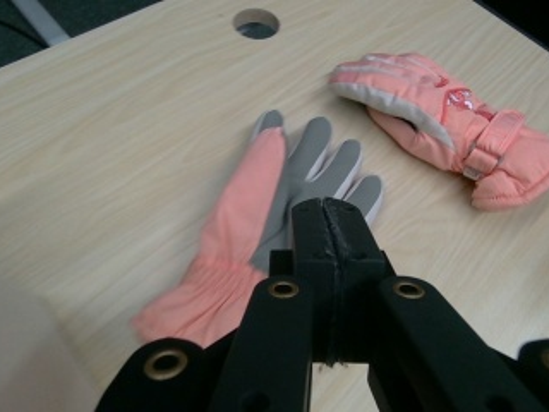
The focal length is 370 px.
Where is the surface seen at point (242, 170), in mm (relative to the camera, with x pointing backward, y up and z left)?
(-264, 25, 22)

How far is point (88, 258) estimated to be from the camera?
272mm

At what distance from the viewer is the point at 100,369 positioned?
0.786 feet

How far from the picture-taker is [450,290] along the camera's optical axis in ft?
0.910

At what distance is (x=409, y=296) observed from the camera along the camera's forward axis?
0.228ft

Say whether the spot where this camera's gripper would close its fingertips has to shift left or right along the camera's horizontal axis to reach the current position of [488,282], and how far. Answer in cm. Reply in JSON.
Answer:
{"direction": "right", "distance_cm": 15.3}

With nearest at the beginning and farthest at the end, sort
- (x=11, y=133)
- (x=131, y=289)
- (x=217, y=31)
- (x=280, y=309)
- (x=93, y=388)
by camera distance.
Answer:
1. (x=280, y=309)
2. (x=93, y=388)
3. (x=131, y=289)
4. (x=11, y=133)
5. (x=217, y=31)

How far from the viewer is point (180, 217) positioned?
29.0cm

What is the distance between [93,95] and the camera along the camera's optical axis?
33.7 centimetres

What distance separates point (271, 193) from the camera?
264 millimetres

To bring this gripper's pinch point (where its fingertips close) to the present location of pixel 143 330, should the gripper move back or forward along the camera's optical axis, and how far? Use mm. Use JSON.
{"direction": "forward", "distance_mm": 120}

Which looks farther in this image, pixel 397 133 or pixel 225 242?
pixel 397 133

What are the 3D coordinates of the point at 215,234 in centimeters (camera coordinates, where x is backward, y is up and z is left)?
(-25.4, -1.9, 4.0)

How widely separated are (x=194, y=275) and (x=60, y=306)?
3.71 inches

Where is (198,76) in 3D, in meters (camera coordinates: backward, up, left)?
(-0.356, 0.123, 0.072)

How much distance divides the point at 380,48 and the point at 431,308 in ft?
1.272

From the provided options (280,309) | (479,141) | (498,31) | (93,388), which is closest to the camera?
(280,309)

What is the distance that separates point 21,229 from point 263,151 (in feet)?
0.610

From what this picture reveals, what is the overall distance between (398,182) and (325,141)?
0.077 meters

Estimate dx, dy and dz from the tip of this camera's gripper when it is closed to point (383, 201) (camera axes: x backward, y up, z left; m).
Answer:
(-0.196, 0.011, -0.077)

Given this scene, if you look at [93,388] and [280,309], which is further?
[93,388]

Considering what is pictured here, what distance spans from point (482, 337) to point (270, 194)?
186mm

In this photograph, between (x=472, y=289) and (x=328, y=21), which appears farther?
(x=328, y=21)

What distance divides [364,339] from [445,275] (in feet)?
0.764

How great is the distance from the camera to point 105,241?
27.8cm

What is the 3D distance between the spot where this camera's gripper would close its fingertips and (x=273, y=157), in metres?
0.158

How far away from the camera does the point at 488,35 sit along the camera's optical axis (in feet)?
1.369
